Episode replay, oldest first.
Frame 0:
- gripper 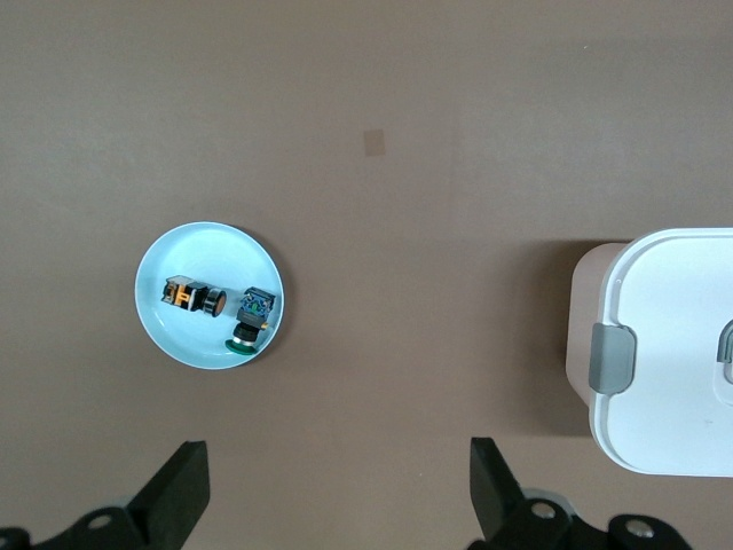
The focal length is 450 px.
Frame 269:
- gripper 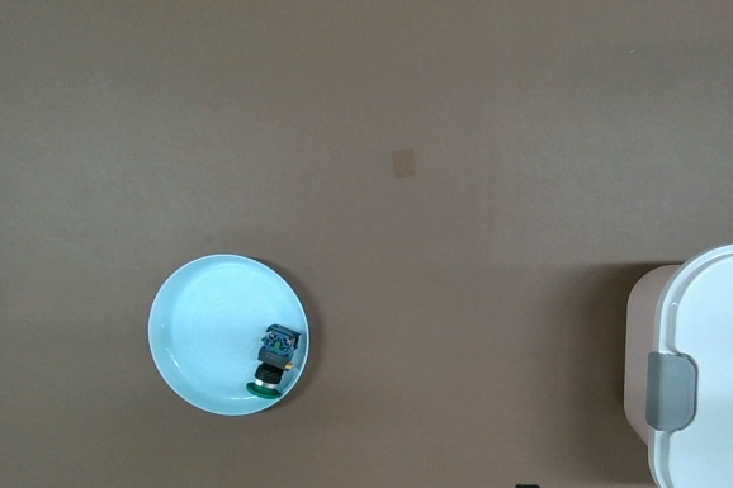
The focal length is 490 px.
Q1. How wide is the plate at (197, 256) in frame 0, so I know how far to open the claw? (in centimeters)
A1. around 18.5 cm

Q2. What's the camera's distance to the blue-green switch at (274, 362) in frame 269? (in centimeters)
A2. around 54.2 cm

